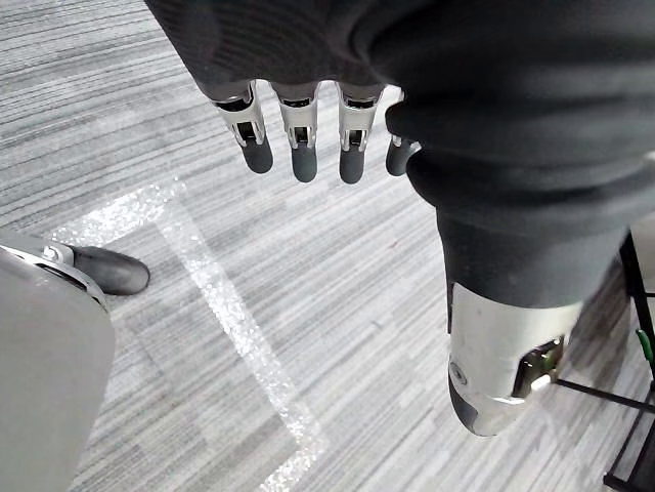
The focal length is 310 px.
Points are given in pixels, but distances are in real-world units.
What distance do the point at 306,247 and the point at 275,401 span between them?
1.067 ft

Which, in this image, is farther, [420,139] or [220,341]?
[220,341]

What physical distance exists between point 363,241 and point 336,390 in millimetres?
346

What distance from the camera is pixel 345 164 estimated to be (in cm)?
18.3

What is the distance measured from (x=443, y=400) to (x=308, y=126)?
0.893 meters

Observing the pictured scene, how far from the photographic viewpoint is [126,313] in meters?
0.526

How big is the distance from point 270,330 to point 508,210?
0.618m

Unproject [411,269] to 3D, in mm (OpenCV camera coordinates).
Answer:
(197, 36, 797)

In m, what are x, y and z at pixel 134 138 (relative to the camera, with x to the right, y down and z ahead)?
(-0.346, -0.199, 0.533)

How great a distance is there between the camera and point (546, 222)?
0.061 metres

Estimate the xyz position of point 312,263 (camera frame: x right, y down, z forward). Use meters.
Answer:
(-0.051, 0.019, 0.674)

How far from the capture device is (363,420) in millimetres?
732

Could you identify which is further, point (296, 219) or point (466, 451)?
point (466, 451)

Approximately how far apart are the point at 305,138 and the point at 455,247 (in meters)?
0.113

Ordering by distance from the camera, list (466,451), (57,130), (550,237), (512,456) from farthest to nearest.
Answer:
(512,456) → (466,451) → (57,130) → (550,237)

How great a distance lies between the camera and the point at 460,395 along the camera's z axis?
0.373 ft

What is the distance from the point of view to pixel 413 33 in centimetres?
5.2

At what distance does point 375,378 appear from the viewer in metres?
0.744

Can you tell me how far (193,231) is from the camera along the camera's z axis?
573 millimetres

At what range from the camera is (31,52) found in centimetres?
47.1

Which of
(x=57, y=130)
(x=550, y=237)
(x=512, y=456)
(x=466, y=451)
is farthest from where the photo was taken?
(x=512, y=456)

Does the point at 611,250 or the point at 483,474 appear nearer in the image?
the point at 611,250

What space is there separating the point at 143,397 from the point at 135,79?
0.547m
